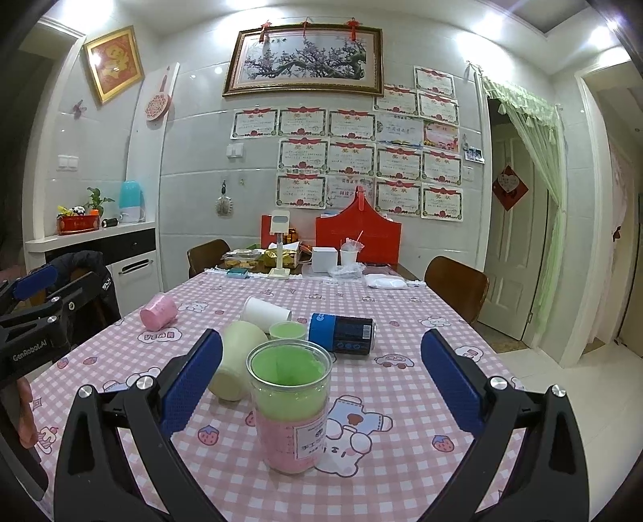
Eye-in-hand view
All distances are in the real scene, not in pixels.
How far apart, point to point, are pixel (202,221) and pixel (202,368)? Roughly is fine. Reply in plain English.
Roughly 1496 millimetres in a straight line.
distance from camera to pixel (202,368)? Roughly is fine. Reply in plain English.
About 86 millimetres.
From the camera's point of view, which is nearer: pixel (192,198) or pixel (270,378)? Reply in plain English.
Going with pixel (270,378).
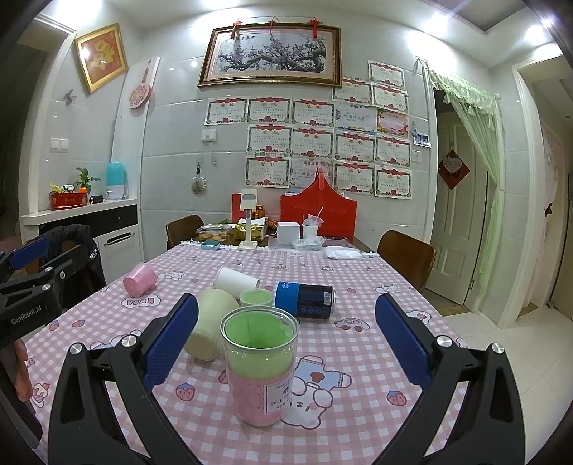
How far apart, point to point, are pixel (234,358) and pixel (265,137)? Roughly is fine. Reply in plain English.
Roughly 1329 millimetres in a straight line.
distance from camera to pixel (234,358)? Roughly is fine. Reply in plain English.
About 154 millimetres.
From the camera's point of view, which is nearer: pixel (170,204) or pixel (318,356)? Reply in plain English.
Going with pixel (318,356).
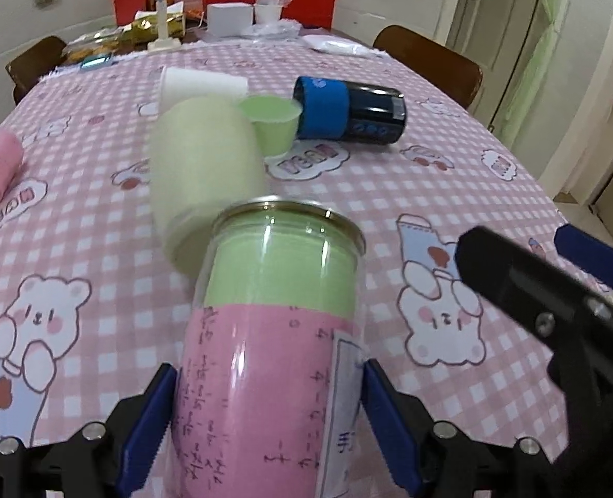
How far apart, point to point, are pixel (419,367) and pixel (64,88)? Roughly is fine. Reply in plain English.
Roughly 658 millimetres in a straight line.
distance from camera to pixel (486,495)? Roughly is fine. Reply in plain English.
About 125 millimetres.
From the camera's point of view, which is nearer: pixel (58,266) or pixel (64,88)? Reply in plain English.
Going with pixel (58,266).
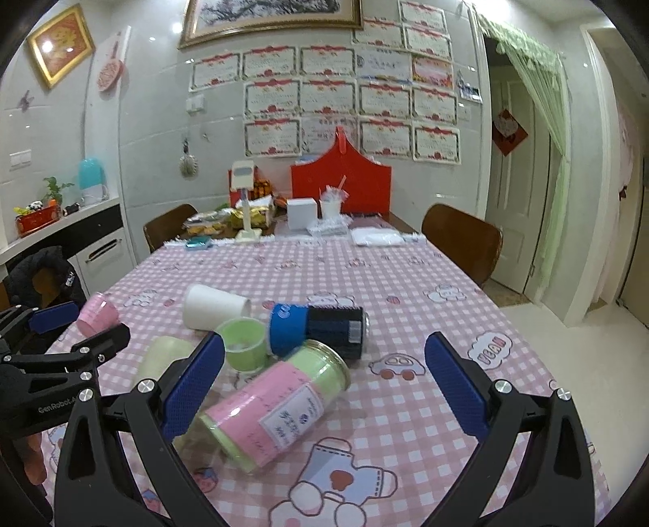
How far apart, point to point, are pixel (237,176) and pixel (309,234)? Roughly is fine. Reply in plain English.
Roughly 274 millimetres in a straight line.
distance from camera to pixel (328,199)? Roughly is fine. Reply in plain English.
About 803 millimetres.
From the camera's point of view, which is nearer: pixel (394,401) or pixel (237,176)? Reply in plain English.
Going with pixel (394,401).
